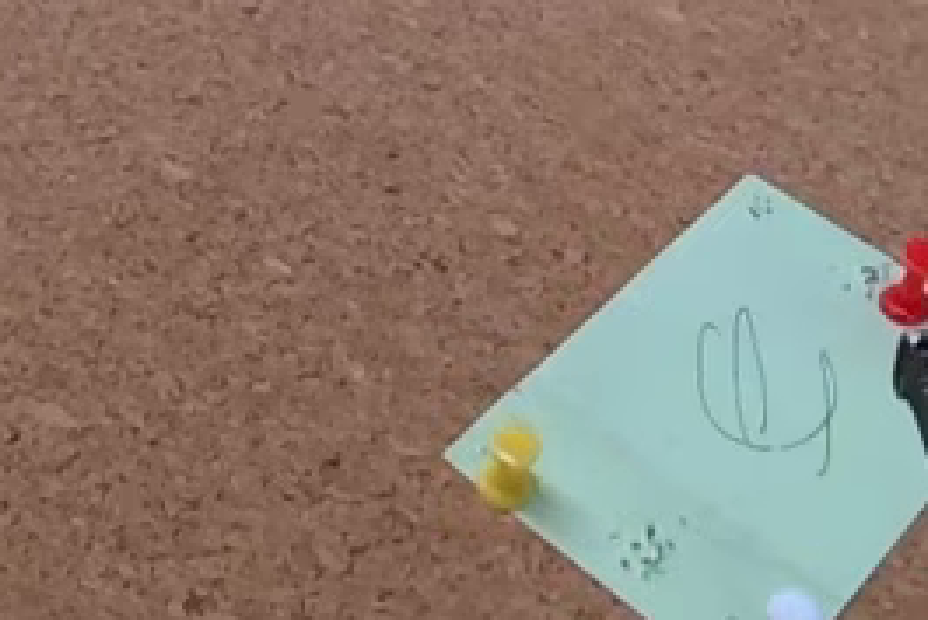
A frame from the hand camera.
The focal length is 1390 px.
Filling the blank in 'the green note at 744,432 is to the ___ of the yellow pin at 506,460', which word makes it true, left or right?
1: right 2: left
1
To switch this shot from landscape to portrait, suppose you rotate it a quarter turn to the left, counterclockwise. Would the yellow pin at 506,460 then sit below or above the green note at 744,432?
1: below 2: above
1
